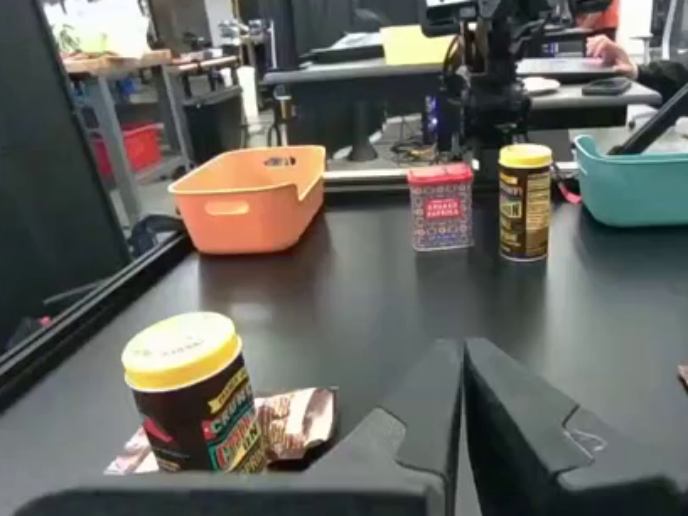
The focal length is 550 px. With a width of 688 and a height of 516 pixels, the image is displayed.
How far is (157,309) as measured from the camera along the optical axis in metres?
0.54

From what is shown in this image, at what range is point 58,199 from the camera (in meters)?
1.73

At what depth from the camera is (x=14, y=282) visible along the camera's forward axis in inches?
64.78

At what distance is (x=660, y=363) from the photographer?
0.35m

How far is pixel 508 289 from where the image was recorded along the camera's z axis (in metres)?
0.48

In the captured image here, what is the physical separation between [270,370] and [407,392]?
0.35 m

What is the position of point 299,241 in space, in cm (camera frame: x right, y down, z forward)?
(-4.9, -1.8, 64.7)

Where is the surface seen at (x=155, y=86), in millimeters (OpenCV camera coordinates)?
(-1100, -1015, 3402)

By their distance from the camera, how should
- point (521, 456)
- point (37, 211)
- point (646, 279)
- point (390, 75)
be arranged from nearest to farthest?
point (521, 456) → point (646, 279) → point (390, 75) → point (37, 211)

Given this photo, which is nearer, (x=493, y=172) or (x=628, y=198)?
(x=628, y=198)

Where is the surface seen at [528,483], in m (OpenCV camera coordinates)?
(0.022, 0.026, 0.061)

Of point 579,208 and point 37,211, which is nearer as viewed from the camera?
point 579,208

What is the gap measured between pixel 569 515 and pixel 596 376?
33.9 cm

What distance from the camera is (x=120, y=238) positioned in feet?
6.32

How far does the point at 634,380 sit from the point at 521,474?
0.33 metres

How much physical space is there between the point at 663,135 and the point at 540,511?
2.457 feet

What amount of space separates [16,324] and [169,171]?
6.126 feet

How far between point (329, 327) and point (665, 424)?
0.26 m

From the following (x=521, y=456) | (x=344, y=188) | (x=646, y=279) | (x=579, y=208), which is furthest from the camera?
(x=344, y=188)

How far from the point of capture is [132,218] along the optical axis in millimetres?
3010

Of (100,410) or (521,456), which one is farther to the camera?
(100,410)

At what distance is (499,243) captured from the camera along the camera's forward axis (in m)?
0.55

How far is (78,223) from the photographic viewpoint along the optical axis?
1.79 meters
